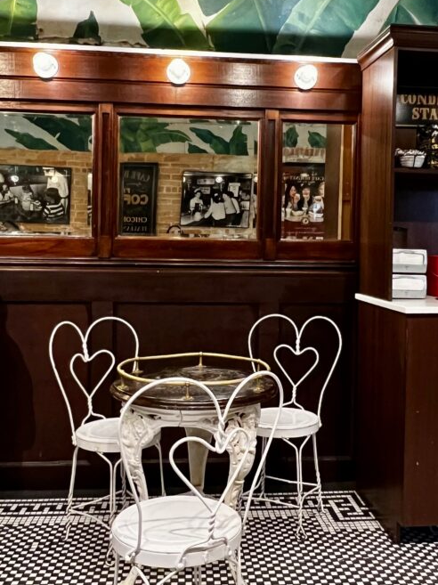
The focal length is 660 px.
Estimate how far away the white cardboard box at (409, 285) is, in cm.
352.1
